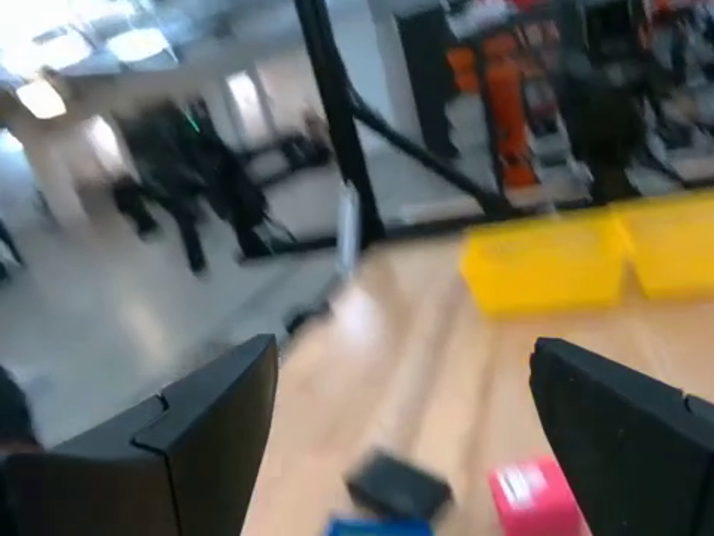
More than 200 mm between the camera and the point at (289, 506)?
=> yes
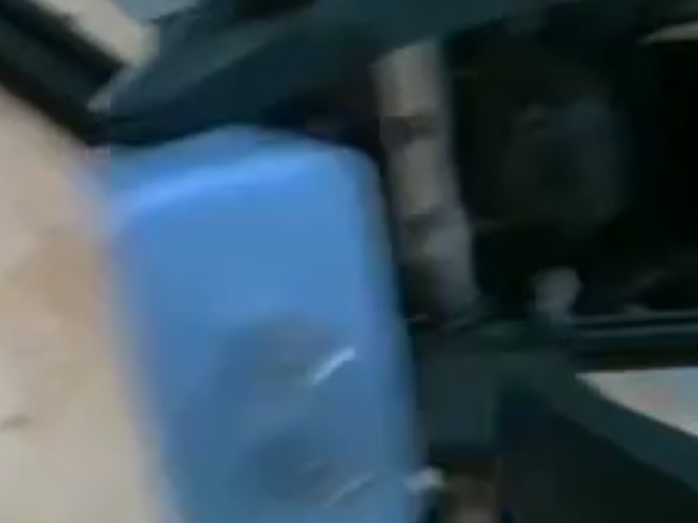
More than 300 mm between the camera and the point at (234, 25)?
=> no
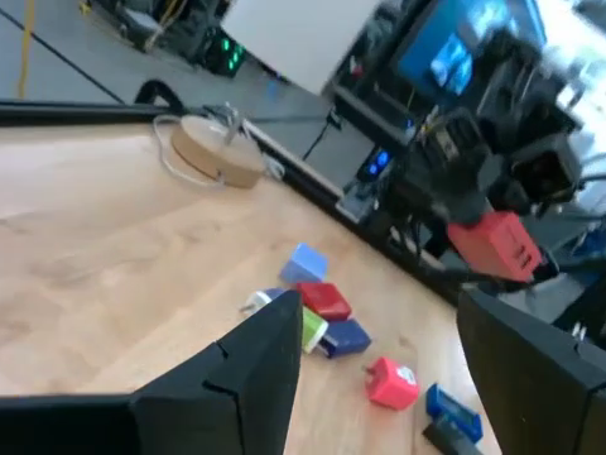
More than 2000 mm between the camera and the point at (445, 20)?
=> no
